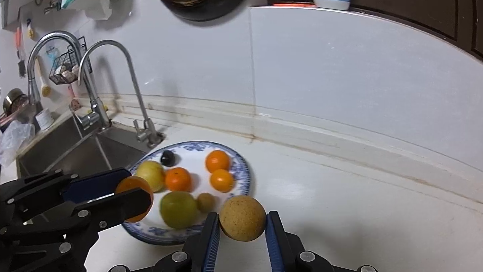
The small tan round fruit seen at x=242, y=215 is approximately 2.7 centimeters in width.
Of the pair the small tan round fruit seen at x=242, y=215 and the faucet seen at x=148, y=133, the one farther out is the faucet.
